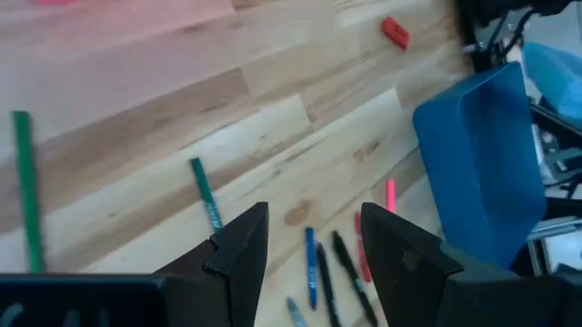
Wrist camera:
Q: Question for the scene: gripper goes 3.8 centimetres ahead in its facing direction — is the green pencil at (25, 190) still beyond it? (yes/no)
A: Yes.
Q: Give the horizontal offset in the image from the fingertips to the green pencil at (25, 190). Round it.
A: Left 18 centimetres.
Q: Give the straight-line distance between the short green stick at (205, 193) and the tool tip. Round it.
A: 16 centimetres.
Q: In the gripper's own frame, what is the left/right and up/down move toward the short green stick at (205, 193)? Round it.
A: Left 8 centimetres, then down 5 centimetres.
